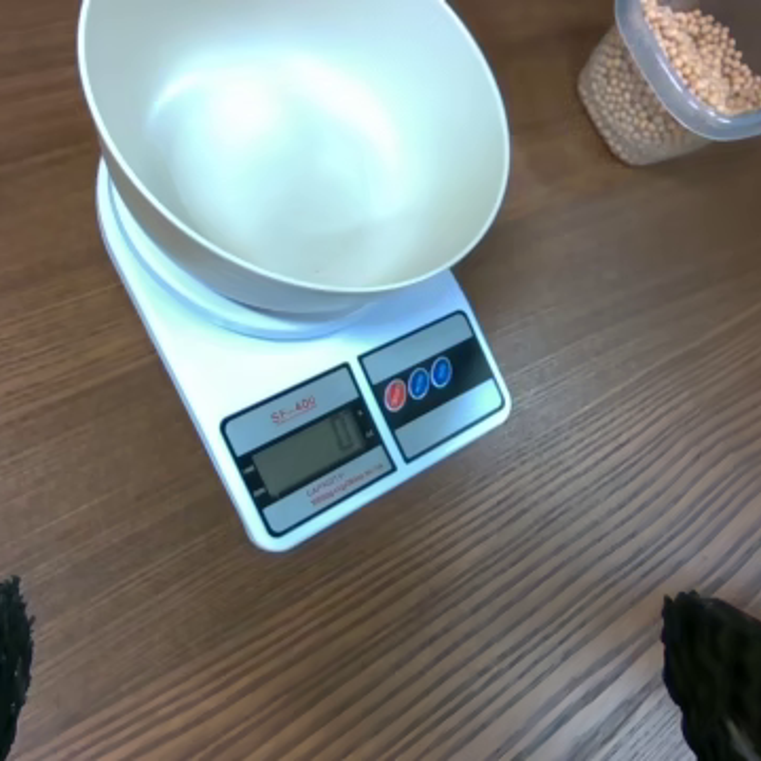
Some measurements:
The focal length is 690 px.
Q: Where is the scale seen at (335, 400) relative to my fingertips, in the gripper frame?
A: 1.2 centimetres left, 7.2 centimetres down and 20.5 centimetres forward
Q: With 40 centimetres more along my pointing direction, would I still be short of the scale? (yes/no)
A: No
